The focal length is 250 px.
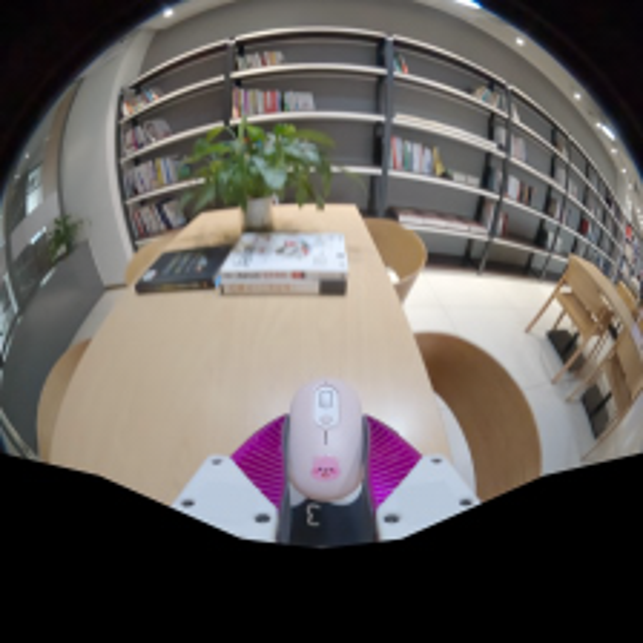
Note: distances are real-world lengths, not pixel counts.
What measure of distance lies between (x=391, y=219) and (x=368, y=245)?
1363mm

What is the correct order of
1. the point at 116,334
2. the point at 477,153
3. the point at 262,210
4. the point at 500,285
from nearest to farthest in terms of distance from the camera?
1. the point at 116,334
2. the point at 262,210
3. the point at 477,153
4. the point at 500,285

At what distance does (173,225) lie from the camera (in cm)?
182.8

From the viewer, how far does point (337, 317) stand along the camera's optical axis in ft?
1.516

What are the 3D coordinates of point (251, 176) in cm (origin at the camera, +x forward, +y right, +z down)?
(49.5, -16.4, -33.2)

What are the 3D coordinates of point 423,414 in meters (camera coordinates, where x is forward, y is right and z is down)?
(0.312, 0.141, 0.131)

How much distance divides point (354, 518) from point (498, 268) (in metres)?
2.854

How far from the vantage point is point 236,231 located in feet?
2.584

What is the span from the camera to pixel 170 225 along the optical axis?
1.824 m

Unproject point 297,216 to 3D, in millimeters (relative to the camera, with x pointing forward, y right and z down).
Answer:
(882, -94, -389)

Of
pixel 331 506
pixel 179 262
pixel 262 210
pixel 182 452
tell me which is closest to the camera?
pixel 331 506

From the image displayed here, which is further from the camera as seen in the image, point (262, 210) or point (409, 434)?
point (262, 210)

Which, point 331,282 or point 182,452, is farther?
point 331,282

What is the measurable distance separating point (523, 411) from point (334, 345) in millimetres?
363

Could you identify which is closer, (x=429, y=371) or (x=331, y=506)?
(x=331, y=506)

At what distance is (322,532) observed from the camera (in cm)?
18.6

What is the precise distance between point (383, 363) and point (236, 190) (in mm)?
470

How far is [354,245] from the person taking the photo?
2.279 feet

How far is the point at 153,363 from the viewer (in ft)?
1.193

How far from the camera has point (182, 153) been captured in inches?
60.11

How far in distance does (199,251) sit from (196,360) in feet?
1.220

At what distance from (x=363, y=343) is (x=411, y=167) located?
1805 millimetres

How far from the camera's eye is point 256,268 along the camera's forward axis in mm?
490
